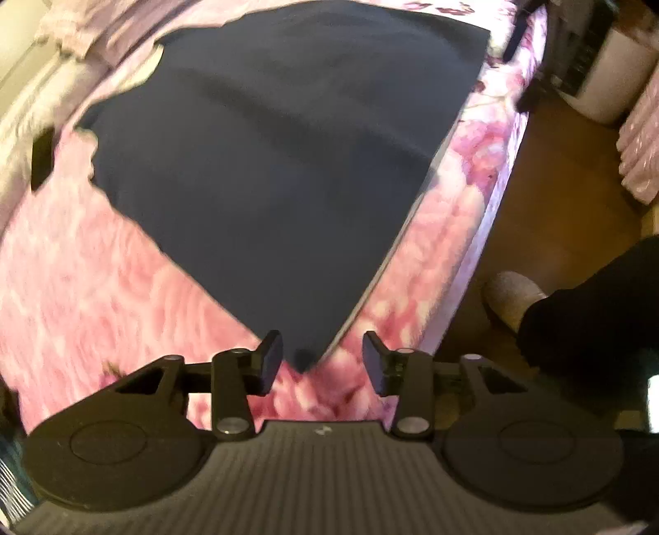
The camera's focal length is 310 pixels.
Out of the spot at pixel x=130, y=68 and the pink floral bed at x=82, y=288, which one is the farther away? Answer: The spot at pixel x=130, y=68, by depth.
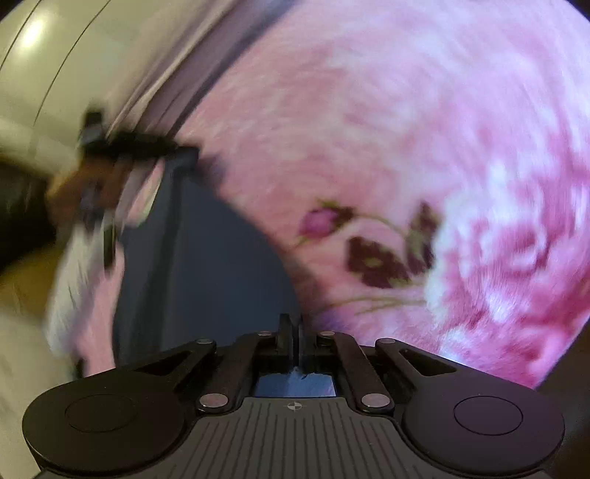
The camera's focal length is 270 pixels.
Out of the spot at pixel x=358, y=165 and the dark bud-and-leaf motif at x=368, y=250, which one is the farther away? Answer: The spot at pixel x=358, y=165, by depth.
